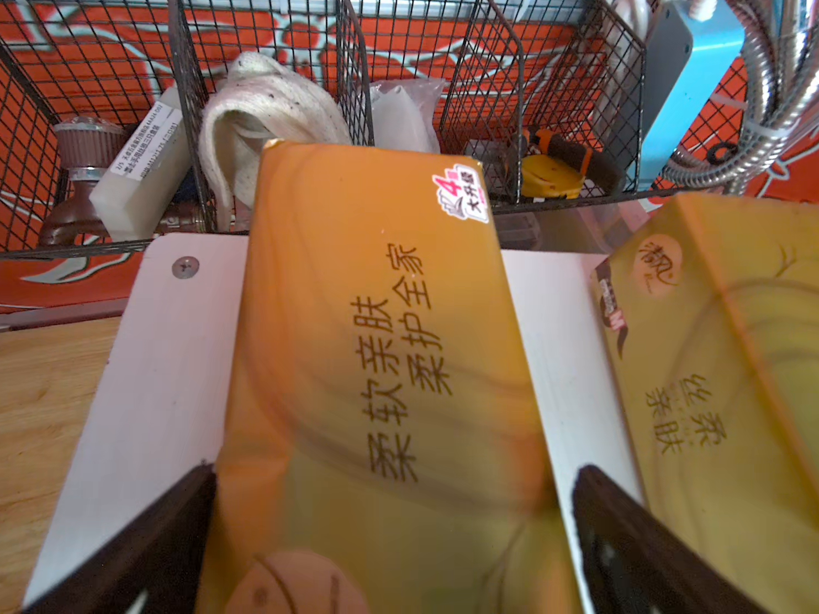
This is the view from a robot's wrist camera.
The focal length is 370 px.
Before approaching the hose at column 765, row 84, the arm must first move 25.0 cm to the right and 8.2 cm up.
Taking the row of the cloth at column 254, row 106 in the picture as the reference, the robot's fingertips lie below it.
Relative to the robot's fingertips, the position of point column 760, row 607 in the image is lower.
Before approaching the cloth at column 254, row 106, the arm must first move 6.8 cm to the left and 7.3 cm up.
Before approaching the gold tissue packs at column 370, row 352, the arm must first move 0.4 cm to the left and 3.1 cm up.
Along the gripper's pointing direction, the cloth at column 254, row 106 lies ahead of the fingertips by 14.2 cm.
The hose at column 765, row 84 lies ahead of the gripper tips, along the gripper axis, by 20.8 cm.
